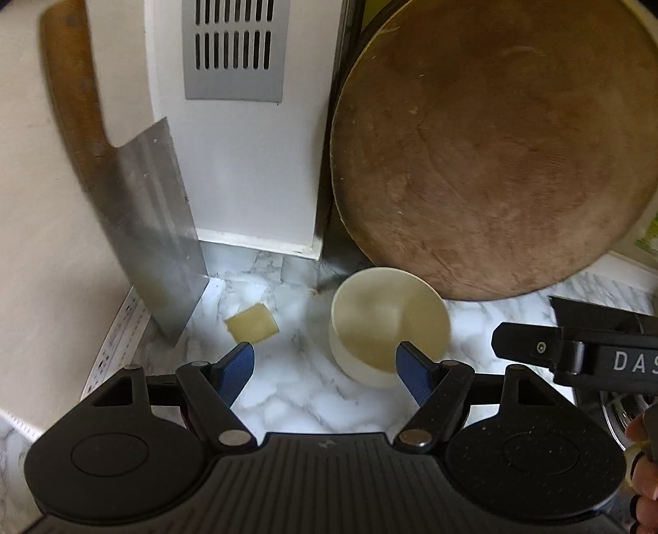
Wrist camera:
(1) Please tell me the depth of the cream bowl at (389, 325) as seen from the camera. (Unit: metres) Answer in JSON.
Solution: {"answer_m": 0.324}
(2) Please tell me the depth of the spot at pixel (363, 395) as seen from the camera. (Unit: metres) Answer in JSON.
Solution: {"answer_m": 0.273}
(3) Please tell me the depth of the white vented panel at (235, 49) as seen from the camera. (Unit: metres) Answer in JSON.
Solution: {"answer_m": 0.169}
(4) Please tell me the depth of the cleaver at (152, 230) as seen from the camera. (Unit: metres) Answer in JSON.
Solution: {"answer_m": 0.217}
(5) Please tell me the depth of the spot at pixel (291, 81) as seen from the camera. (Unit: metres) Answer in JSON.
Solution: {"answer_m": 0.187}
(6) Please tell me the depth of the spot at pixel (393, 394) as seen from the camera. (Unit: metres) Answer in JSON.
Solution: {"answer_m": 0.276}
